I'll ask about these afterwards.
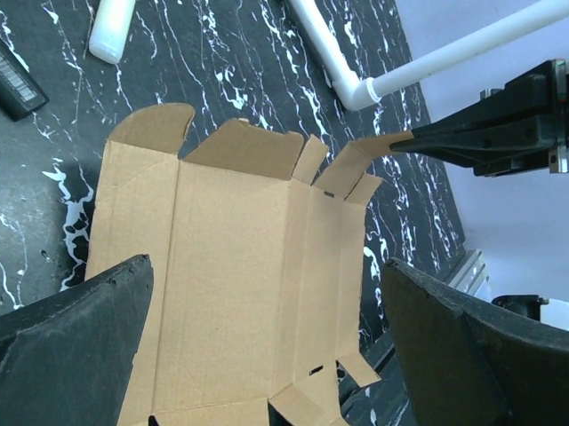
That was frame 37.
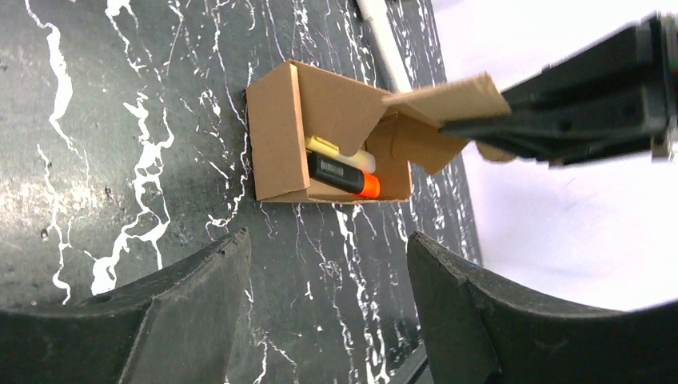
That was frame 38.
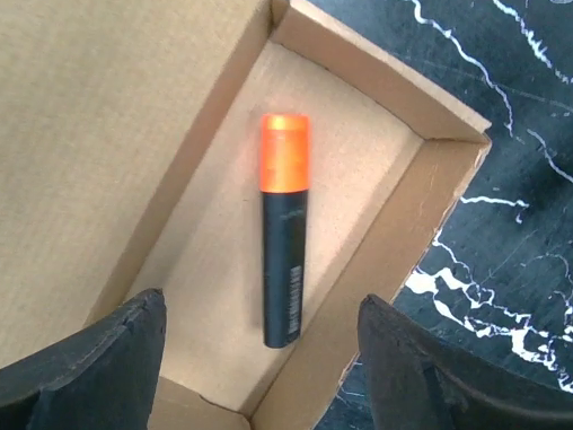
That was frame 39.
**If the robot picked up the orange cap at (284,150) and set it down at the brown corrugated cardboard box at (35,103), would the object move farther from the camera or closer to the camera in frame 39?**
closer

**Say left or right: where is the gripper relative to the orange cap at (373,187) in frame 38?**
left

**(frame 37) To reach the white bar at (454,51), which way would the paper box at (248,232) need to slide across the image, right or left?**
right

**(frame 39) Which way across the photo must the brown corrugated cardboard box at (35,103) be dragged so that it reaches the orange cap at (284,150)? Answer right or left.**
right

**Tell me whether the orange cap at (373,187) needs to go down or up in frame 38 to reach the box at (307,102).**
up

